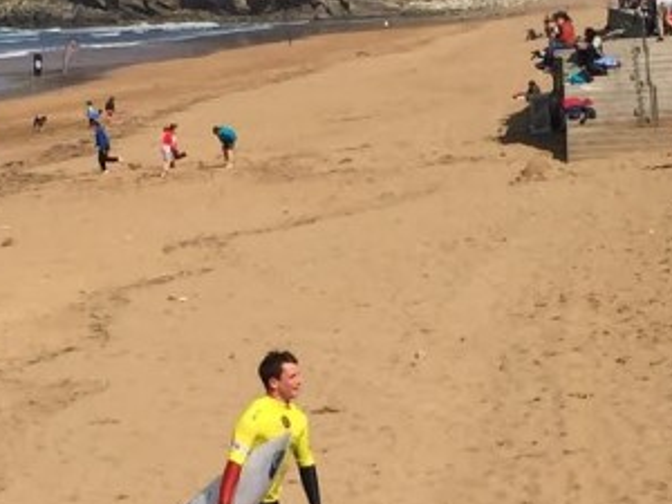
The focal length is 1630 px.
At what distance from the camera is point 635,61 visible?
77.6 ft

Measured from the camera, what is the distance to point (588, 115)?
2331 centimetres

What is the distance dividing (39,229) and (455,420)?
1163 centimetres

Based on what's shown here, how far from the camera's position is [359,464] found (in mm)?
11317

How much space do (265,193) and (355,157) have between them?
3211 millimetres

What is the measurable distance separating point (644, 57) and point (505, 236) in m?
6.29

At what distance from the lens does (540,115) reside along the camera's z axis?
26.5 metres

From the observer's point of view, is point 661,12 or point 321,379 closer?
point 321,379

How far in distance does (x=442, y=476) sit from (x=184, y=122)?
85.4 feet

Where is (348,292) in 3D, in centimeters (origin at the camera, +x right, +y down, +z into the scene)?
(12, 41, 1666)

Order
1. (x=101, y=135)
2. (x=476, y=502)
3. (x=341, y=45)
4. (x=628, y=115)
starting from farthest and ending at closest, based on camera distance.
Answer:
1. (x=341, y=45)
2. (x=101, y=135)
3. (x=628, y=115)
4. (x=476, y=502)

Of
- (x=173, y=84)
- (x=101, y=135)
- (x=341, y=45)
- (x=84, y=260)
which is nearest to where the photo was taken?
(x=84, y=260)

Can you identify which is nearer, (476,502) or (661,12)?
(476,502)

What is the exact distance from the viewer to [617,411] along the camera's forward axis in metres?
11.8

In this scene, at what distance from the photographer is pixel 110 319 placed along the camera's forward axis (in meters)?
16.4

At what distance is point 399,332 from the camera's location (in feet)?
48.7

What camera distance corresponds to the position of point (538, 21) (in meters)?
72.3

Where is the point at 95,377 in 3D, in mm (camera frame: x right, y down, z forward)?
(-2111, 1103, 14200)

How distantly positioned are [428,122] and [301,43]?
45426mm

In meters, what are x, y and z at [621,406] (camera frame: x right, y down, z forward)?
(2.04, 1.11, 11.92)

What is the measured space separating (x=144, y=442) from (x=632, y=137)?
12.9m

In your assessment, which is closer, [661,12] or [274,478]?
[274,478]

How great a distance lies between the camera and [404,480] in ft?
35.9
